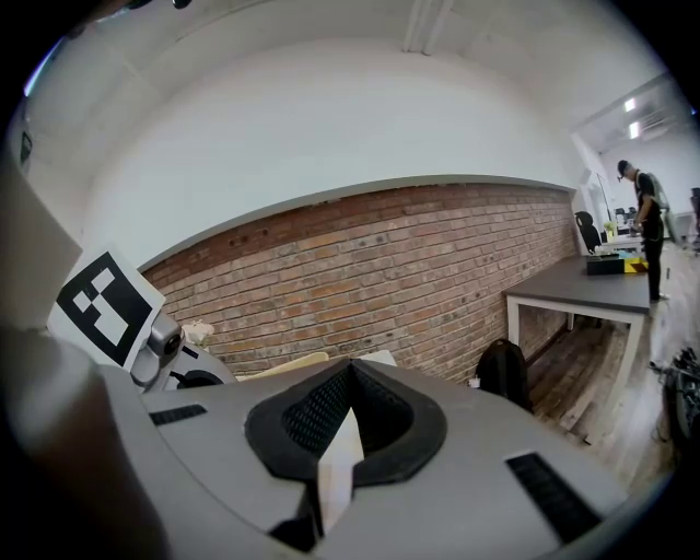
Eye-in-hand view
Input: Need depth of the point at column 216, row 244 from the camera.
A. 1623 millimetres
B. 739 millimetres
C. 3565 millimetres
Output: B.
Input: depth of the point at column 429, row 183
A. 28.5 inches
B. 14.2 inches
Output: A.
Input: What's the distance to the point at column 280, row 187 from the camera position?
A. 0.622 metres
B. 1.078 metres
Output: A.
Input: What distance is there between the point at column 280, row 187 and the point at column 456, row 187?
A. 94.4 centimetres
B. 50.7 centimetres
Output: A.
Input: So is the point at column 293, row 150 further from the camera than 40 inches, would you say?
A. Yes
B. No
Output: B.
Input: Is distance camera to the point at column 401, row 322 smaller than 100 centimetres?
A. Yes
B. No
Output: A.
